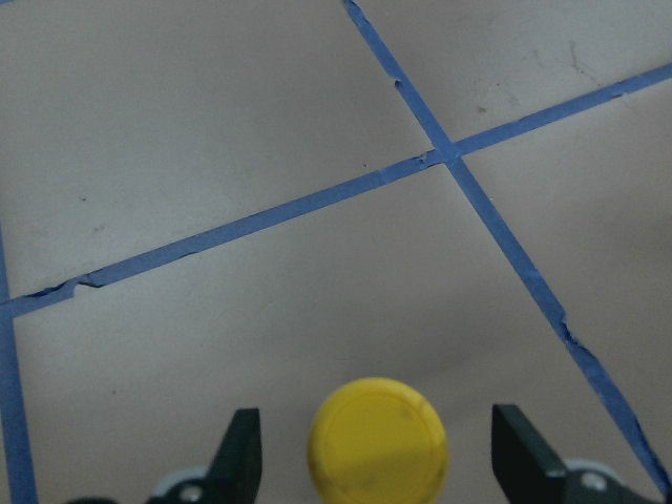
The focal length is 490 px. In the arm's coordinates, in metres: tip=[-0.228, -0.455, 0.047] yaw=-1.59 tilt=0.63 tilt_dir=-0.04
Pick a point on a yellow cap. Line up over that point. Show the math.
Yellow cap: pixel (376, 443)
Going straight down, the gripper lands at: (374, 427)
Error right in the image ≈ -0.002 m
Error up in the image ≈ -0.009 m
Image right, in the arm's axes = (cos(yaw), sin(yaw)) = (cos(-1.59), sin(-1.59)) = (-0.019, -1.000)
Image up, in the arm's axes = (-sin(yaw), cos(yaw)) = (1.000, -0.019)
Move = error right × image right + error up × image up = -0.002 × (-0.019, -1.000) + (-0.009) × (1.000, -0.019) = (-0.009, 0.002) m
New position = tip + move = (-0.228, -0.455) + (-0.009, 0.002) = (-0.237, -0.453) m
Distance to move = √((-0.009)² + 0.002²) = 0.009 m
Already lined up (within 0.02 m)? 0.009 < 0.02, so yes
